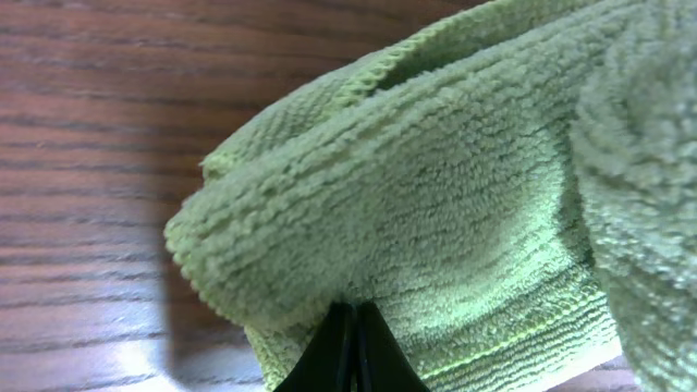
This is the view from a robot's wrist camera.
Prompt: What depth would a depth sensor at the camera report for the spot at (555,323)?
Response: Close to 10.3 centimetres.

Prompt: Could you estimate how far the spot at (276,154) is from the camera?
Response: Approximately 7.6 centimetres.

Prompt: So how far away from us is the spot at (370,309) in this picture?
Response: I'd estimate 8.5 centimetres.

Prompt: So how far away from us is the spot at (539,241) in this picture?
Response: I'd say 9.7 centimetres.

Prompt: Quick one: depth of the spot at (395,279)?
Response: I'd estimate 8.7 centimetres.

